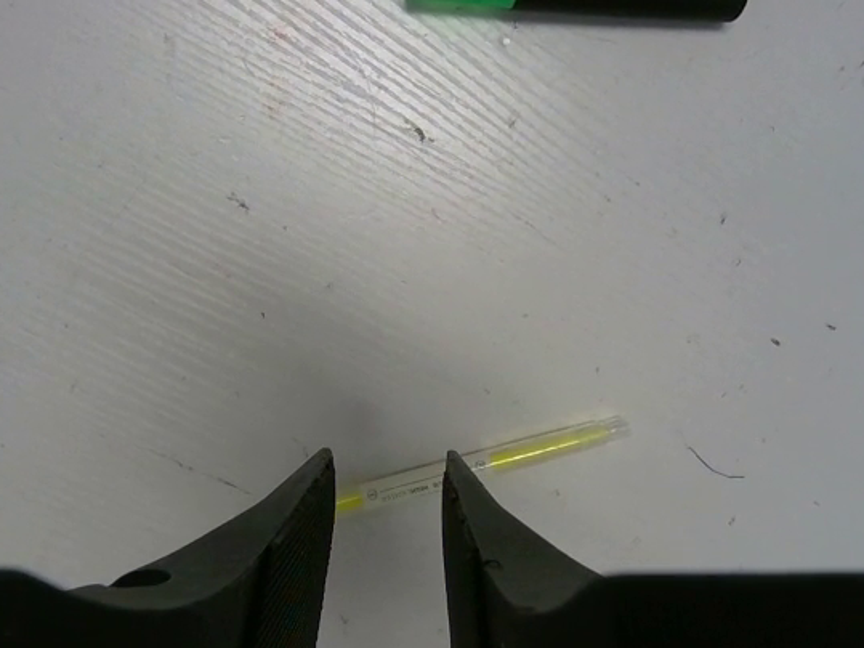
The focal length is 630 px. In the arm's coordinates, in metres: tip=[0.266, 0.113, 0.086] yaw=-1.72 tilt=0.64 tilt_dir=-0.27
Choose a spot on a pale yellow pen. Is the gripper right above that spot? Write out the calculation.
Pale yellow pen: pixel (415, 481)
Going straight down, the gripper lands at: (377, 387)
Gap right in the picture ~ 0.014 m
Gap up in the picture ~ -0.036 m
Picture right, in the arm's axes = (cos(yaw), sin(yaw)) = (cos(-1.72), sin(-1.72)) = (-0.149, -0.989)
Picture up, in the arm's axes = (-sin(yaw), cos(yaw)) = (0.989, -0.149)
Move = gap right * picture right + gap up * picture up = 0.014 * (-0.149, -0.989) + (-0.036) * (0.989, -0.149) = (-0.038, -0.008) m
New position = tip + move = (0.266, 0.113) + (-0.038, -0.008) = (0.228, 0.105) m
Length of the move = sqrt((-0.038)**2 + (-0.008)**2) = 0.039 m
Lined up (within 0.02 m)? 0.039 >= 0.02, so no
